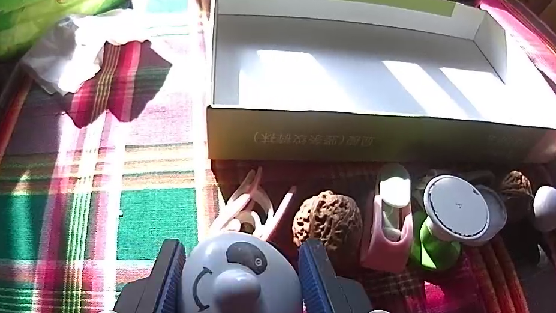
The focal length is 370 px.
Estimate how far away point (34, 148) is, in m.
0.186
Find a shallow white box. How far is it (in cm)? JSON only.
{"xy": [319, 69], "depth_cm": 23.5}
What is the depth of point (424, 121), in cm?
16.2
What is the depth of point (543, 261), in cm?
15.2
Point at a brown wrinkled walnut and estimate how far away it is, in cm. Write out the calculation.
Pixel: (329, 216)
Opposite edges: (292, 224), (361, 234)
Size in the image = sqrt((361 - 292)**2 + (234 - 224)**2) = 70 px
True size ~ 2.8 cm
Depth = focal length * true size / size in the image = 370 * 2.8 / 70 = 14.8 cm
